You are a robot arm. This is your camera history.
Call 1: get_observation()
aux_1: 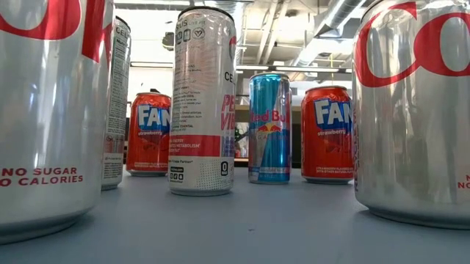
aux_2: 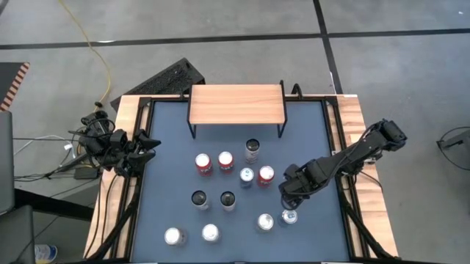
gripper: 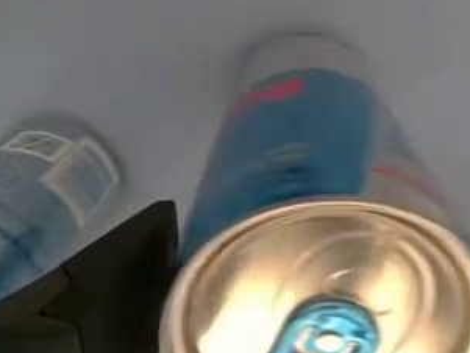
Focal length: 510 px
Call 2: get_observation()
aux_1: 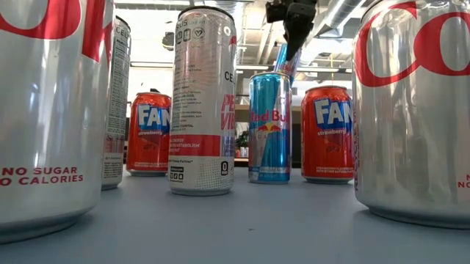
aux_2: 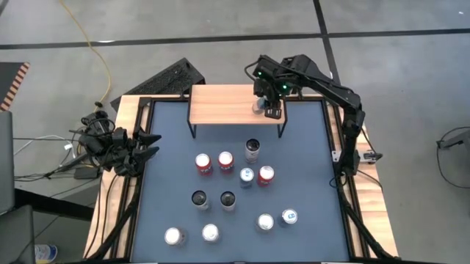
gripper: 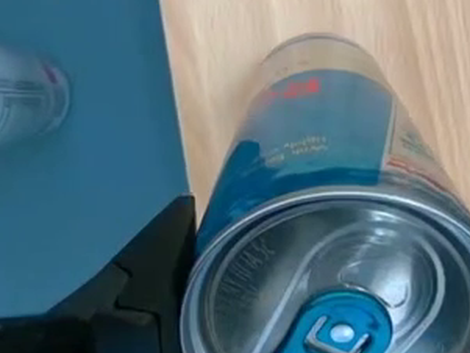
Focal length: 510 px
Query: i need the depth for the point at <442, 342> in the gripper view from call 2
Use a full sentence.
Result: Looking through the camera, the point at <442, 342> in the gripper view from call 2 is about 80 mm away.
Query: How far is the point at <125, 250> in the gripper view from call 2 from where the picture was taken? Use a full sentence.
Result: The point at <125, 250> in the gripper view from call 2 appears at a camera distance of 83 mm.
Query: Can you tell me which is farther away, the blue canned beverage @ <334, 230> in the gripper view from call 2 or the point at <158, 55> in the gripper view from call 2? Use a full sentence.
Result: Checking the blue canned beverage @ <334, 230> in the gripper view from call 2 against the point at <158, 55> in the gripper view from call 2, the farther from the camera turns out to be the point at <158, 55> in the gripper view from call 2.
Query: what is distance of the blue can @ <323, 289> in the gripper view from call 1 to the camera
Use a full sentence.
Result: From where the picture was taken, the blue can @ <323, 289> in the gripper view from call 1 is about 85 mm away.
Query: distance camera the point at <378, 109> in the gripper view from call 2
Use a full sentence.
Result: From where the picture was taken, the point at <378, 109> in the gripper view from call 2 is about 109 mm away.
